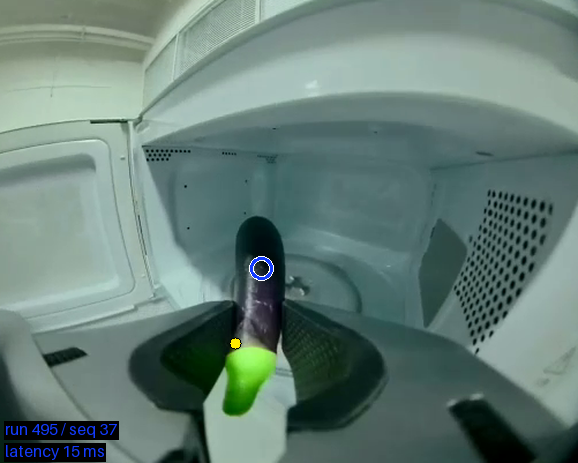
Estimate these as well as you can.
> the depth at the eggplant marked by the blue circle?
12.0 cm
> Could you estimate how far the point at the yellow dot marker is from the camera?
9.7 cm
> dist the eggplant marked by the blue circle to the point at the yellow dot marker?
5.2 cm
